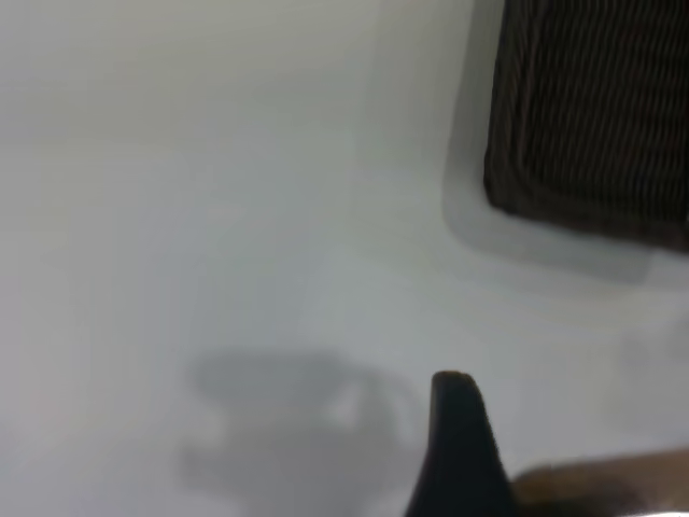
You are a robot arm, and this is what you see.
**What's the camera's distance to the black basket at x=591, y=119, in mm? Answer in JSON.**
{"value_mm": 462}

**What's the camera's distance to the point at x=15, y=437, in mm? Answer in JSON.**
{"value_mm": 422}

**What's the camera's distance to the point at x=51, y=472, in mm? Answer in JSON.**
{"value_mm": 420}

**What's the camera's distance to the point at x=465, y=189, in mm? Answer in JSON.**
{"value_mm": 463}

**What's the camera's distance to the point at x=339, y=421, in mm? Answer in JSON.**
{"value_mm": 436}

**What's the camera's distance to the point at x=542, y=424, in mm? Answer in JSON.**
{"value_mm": 444}

